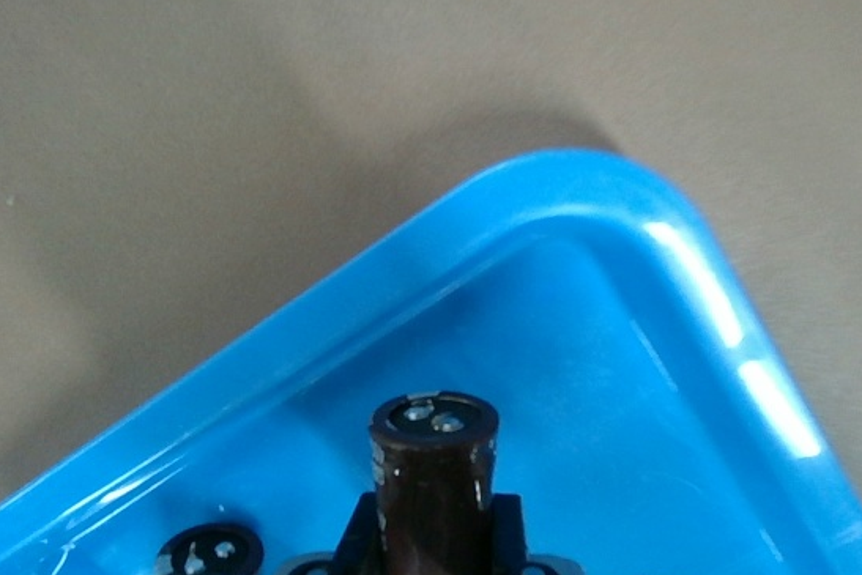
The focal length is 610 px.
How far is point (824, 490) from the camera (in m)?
0.152
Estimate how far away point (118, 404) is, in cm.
18.3
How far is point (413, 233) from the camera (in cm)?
12.7
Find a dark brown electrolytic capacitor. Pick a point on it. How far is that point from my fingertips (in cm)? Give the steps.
Where the fingertips would meet: at (439, 551), depth ~ 16.4 cm
Dark brown electrolytic capacitor: at (432, 440), depth ~ 13.1 cm
Ahead = object depth - fingertip depth = 13.1 - 16.4 = -3.3 cm
Right of the fingertips ~ 0.1 cm
Down from the fingertips ~ -3.6 cm
Total distance = sqrt(ahead**2 + right**2 + down**2) = sqrt((-3.3)**2 + 0.1**2 + (-3.6)**2) = 4.9 cm
